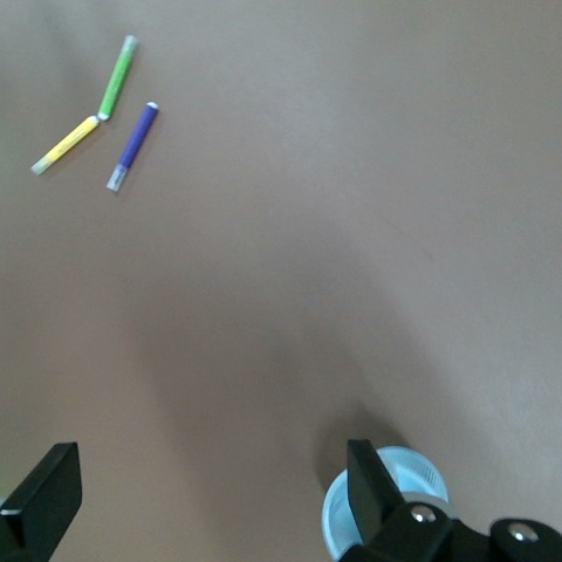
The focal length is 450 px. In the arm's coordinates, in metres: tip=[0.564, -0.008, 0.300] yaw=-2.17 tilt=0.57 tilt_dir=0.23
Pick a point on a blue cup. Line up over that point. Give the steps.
Blue cup: pixel (416, 475)
Going straight down, the gripper lands at: (365, 416)
Gap right in the picture ≈ 0.043 m
Gap up in the picture ≈ -0.044 m
Picture right, in the arm's axes = (cos(yaw), sin(yaw)) = (cos(-2.17), sin(-2.17)) = (-0.564, -0.826)
Picture up, in the arm's axes = (-sin(yaw), cos(yaw)) = (0.826, -0.564)
Move = gap right × picture right + gap up × picture up = 0.043 × (-0.564, -0.826) + (-0.044) × (0.826, -0.564) = (-0.061, -0.011) m
New position = tip + move = (0.564, -0.008) + (-0.061, -0.011) = (0.503, -0.019) m
Distance to move = √((-0.061)² + (-0.011)²) = 0.062 m
Lined up before moving (within 0.02 m)? 0.062 ≥ 0.02, so no
